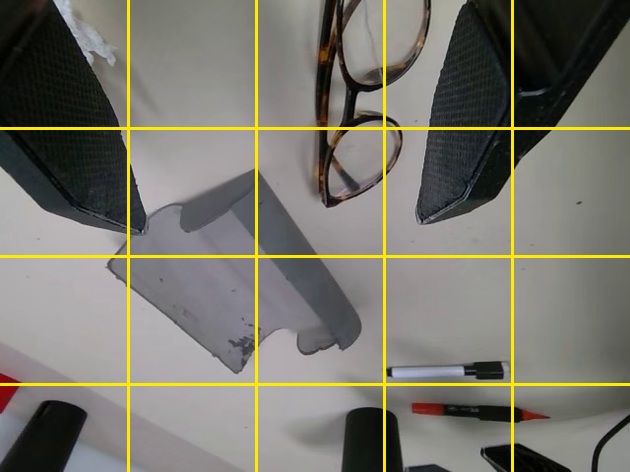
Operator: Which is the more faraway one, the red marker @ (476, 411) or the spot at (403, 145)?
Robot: red marker @ (476, 411)
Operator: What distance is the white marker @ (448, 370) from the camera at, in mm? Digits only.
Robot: 360
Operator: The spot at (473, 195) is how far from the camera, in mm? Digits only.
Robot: 76
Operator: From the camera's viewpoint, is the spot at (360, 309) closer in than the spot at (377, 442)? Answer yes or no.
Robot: Yes.
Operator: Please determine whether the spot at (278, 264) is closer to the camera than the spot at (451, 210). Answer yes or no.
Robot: No.
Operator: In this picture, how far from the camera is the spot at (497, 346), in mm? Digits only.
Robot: 339
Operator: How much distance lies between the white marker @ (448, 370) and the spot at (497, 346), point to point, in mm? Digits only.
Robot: 50
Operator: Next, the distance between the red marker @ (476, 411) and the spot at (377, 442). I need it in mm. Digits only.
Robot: 110
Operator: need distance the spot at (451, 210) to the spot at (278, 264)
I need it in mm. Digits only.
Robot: 170
